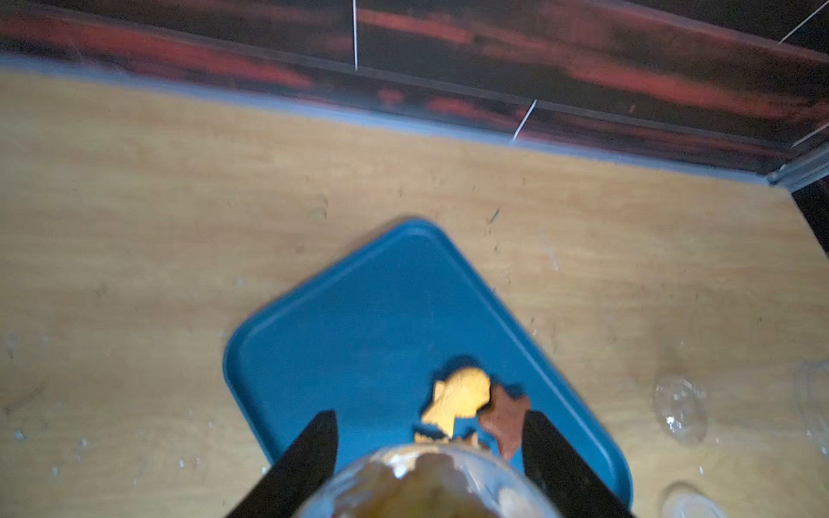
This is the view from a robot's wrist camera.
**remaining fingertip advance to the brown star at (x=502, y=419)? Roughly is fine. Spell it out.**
Nine centimetres

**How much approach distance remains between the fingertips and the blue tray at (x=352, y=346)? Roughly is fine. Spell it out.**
Thirteen centimetres

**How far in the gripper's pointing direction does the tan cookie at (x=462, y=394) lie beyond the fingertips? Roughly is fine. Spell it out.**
Ten centimetres

